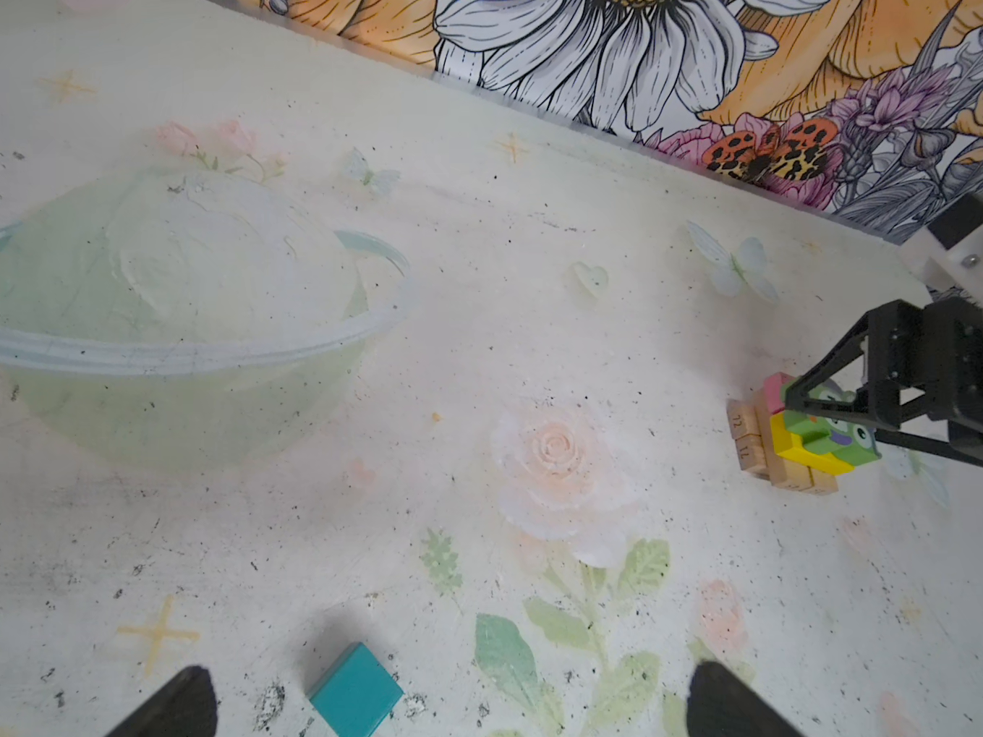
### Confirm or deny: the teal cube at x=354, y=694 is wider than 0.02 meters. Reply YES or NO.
YES.

